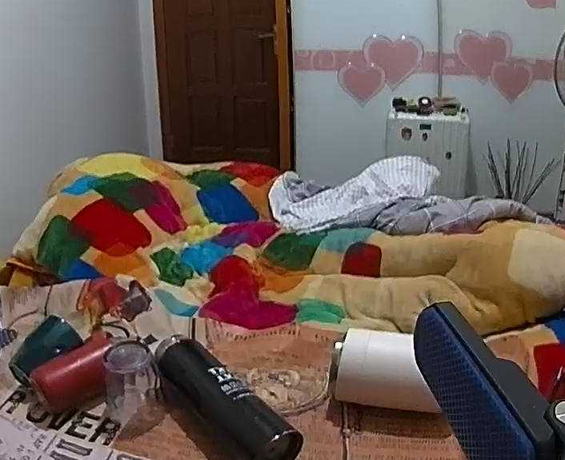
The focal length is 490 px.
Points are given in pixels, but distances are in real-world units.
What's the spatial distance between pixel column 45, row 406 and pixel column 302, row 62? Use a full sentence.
The distance from pixel column 45, row 406 to pixel column 302, row 62 is 6.8 feet.
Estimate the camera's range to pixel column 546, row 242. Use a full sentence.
The camera's distance to pixel column 546, row 242 comes out to 2.7 feet.
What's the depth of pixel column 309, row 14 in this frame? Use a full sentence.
The depth at pixel column 309, row 14 is 7.2 feet.
